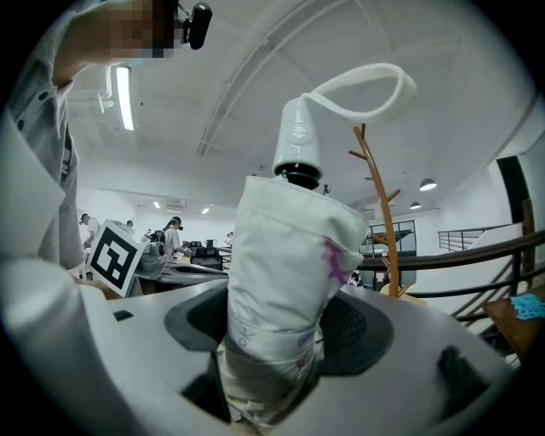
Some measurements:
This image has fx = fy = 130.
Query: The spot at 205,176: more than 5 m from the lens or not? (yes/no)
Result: No.
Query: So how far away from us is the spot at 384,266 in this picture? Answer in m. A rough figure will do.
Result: Approximately 0.63 m.
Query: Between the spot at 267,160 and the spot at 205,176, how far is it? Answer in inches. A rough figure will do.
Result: Approximately 73 in.
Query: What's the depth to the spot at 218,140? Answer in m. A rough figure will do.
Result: Approximately 2.73 m.
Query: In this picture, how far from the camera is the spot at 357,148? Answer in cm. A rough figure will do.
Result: Approximately 294 cm.
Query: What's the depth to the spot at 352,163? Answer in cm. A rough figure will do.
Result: Approximately 355 cm.
